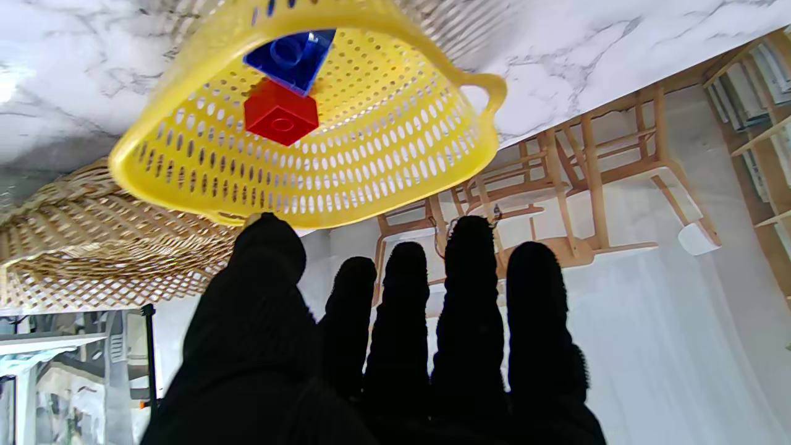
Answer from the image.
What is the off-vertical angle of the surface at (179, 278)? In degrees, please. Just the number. 30
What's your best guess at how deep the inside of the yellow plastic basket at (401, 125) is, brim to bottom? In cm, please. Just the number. 6.7
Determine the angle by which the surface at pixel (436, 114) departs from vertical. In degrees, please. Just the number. 23
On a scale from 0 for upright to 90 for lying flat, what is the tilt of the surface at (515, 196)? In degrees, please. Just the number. 8
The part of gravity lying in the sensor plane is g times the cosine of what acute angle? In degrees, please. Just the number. 17
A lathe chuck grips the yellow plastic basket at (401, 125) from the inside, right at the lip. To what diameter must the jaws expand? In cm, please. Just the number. 16.9
